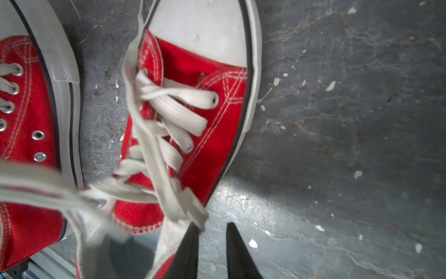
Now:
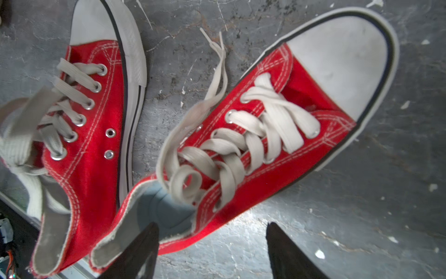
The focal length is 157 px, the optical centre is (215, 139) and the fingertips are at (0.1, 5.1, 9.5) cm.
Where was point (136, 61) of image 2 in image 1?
[59, 57]
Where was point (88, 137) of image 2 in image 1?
[11, 142]
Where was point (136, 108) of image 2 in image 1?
[71, 106]
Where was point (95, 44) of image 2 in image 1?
[4, 43]
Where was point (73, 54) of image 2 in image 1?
out of view
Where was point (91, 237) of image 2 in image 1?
[32, 237]
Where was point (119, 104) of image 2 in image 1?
[44, 104]
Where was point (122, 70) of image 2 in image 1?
[41, 68]
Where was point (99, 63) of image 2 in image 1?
[13, 63]
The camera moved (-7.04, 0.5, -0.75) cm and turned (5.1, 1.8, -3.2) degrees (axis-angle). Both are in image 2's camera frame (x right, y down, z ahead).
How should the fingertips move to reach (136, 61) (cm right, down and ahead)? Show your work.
In image 1: (59, 57)
Lens distortion: small
Without the rotation = (59, 57) rotated by (-5.1, -1.8, 3.2) degrees = (61, 63)
Disparity in x = 61 - 136 = -75 px
Pixels from centre = 61 - 215 = -154 px
Depth = (focal length * move right - pixels from centre * move ahead) / disparity = (157 * (-7.04) - (-154) * (-0.75)) / (-75) = (-1105.28 - 115.5) / (-75) = -1220.78 / (-75) = 16.3 cm
Right of the camera ~ -8.2 cm
Down from the camera ~ -7.6 cm
From the fingertips = (right, down, depth) - fingertips = (-8.2, -7.6, 16.3) - (0.1, 5.1, 9.5) = (-8.3, -12.7, 6.8) cm
Between the fingers? no
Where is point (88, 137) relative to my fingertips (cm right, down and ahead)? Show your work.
In image 1: (11, 142)
Lens distortion: small
Without the rotation = (11, 142) rotated by (-5.1, -1.8, 3.2) degrees = (-4, 144)
Disparity in x = -4 - 88 = -92 px
Pixels from centre = -4 - 215 = -219 px
Depth = (focal length * move right - pixels from centre * move ahead) / disparity = (157 * (-7.04) - (-219) * (-0.75)) / (-92) = (-1105.28 - 164.25) / (-92) = -1269.53 / (-92) = 13.8 cm
Right of the camera = (x - centre x) * depth / focal length = (88 - 215) * 13.8 / 157 = -11.2 cm
Down from the camera = (y - centre y) * depth / focal length = (137 - 139) * 13.8 / 157 = -0.2 cm
From the fingertips = (right, down, depth) - fingertips = (-11.2, -0.2, 13.8) - (0.1, 5.1, 9.5) = (-11.3, -5.3, 4.3) cm
Between the fingers? no
